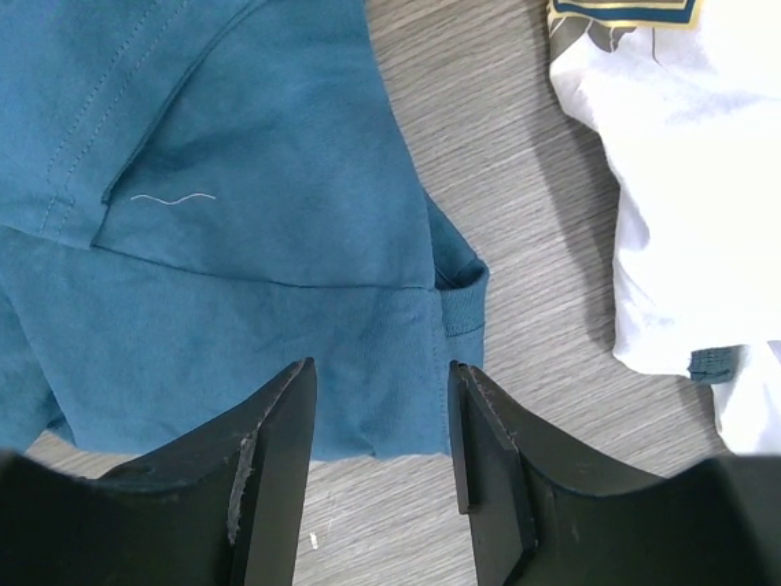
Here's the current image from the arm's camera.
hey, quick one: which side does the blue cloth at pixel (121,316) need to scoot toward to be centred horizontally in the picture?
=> right
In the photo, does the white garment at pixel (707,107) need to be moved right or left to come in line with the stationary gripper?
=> left
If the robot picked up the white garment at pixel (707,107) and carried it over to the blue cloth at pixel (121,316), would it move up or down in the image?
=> down
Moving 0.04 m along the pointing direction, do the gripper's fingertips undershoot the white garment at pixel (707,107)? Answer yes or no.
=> yes
